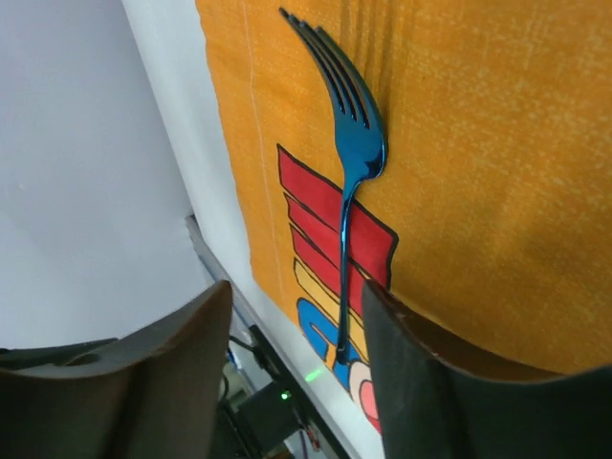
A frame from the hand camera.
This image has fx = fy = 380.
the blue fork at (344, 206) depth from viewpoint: 0.14 m
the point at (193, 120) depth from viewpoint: 0.28 m
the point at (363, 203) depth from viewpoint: 0.13 m
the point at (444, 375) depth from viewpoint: 0.07 m
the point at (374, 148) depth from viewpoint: 0.11 m
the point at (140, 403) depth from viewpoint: 0.06 m
